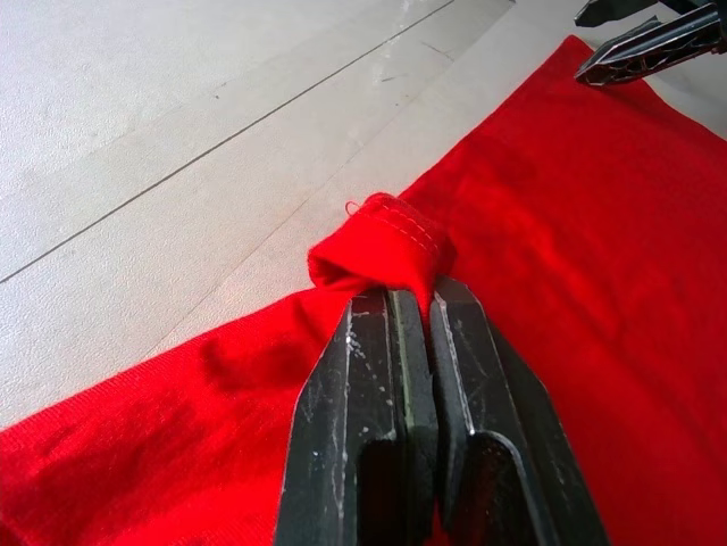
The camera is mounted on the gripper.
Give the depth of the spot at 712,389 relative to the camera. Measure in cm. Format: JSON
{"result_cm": 13.8}
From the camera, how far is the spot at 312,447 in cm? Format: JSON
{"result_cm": 5.7}
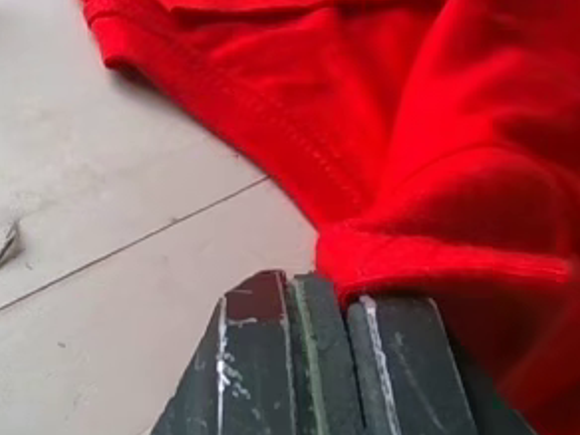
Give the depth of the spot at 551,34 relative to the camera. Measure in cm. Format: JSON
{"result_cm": 28.5}
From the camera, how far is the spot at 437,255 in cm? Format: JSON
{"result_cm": 8.4}
